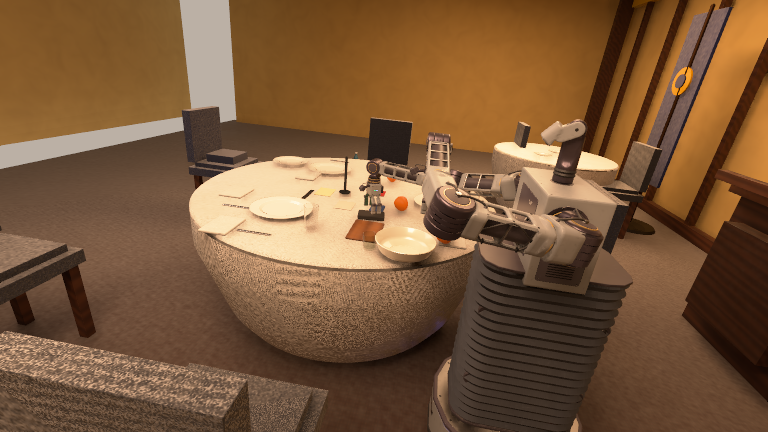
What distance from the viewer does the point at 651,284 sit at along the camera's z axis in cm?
302.3

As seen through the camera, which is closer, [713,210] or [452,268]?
[452,268]

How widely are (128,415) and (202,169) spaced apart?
2.999 meters

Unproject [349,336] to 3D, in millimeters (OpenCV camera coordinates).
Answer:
(-158, 550, 1621)

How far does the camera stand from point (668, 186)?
4.688 meters

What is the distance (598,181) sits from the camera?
3.724 metres

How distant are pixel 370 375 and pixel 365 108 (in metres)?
6.902

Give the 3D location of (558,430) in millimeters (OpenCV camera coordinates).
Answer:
(636, 782, 1294)

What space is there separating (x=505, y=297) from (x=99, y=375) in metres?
1.017

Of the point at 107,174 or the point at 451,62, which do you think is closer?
the point at 107,174

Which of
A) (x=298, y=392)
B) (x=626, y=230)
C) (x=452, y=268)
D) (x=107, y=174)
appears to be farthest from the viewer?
(x=107, y=174)

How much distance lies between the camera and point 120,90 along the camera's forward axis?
264.30 inches

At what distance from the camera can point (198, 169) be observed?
3.172m

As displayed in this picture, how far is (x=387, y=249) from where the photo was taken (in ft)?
4.595

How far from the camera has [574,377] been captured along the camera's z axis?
119.9cm

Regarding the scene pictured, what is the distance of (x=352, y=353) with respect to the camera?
172.7 centimetres

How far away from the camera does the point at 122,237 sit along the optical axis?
2928 mm

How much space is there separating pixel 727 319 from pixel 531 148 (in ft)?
9.210

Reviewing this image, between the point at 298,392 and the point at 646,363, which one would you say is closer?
the point at 298,392

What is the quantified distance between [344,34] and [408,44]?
1366mm

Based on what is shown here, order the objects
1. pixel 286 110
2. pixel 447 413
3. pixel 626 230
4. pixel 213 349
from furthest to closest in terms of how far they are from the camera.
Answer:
pixel 286 110
pixel 626 230
pixel 213 349
pixel 447 413

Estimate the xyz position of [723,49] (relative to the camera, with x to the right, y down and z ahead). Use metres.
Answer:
(3.915, -1.920, 4.093)

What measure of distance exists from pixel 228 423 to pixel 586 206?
0.962 m
